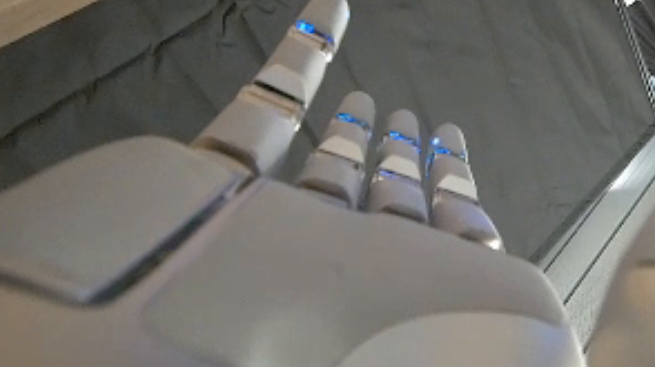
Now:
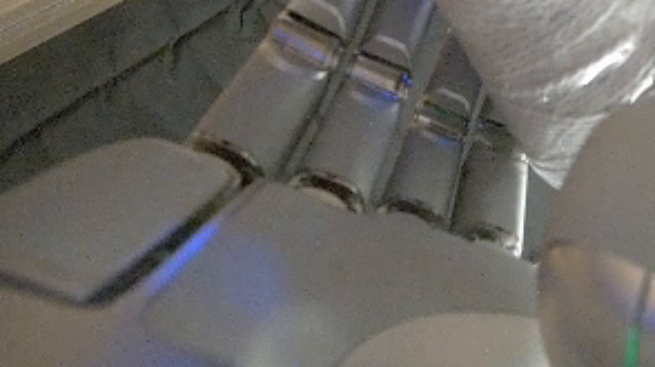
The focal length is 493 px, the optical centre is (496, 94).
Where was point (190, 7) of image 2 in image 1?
[172, 11]
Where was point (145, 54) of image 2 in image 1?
[126, 57]
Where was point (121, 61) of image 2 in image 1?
[101, 64]
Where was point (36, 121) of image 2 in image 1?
[12, 124]
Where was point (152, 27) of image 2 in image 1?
[133, 30]
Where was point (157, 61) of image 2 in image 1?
[138, 64]
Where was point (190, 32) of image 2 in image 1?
[172, 35]
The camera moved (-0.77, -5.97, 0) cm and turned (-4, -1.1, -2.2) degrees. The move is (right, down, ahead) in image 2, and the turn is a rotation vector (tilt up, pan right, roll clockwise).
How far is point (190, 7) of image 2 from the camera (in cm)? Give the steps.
In image 1: (172, 11)
Lens distortion: small, but non-square pixels can throw off triangulation
Estimated depth: about 68.1 cm
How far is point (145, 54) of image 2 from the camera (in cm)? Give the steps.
In image 1: (126, 57)
Lens distortion: small
With the camera's turn undone = (126, 57) rotated by (4, 1.1, 2.2) degrees = (140, 9)
Shift in y = 9 - 54 = -45 px
Pixels from centre = 9 - 94 = -85 px
Depth = (focal length * move down - pixels from centre * move ahead) / shift = (493 * (-5.97) - (-85) * 0) / (-45) = (-2943.21 - 0) / (-45) = -2943.21 / (-45) = 65.4 cm
